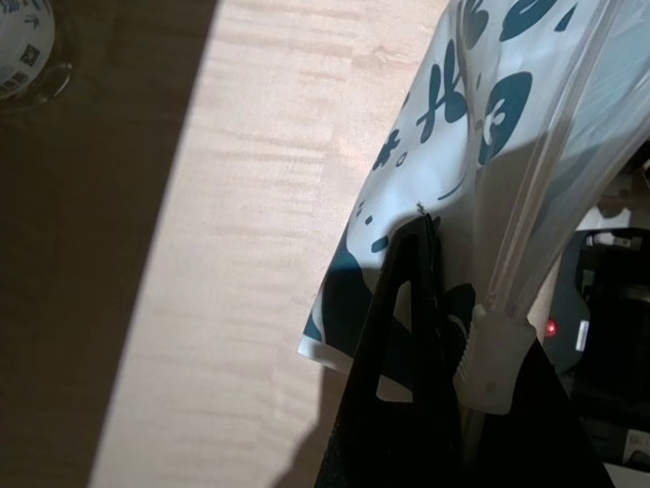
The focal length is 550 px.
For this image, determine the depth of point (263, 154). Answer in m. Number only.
0.291

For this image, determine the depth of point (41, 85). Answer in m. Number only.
0.297

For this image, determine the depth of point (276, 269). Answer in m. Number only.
0.283

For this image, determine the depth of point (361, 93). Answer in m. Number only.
0.285

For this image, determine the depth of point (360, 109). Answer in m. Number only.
0.284

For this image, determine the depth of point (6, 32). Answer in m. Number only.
0.262

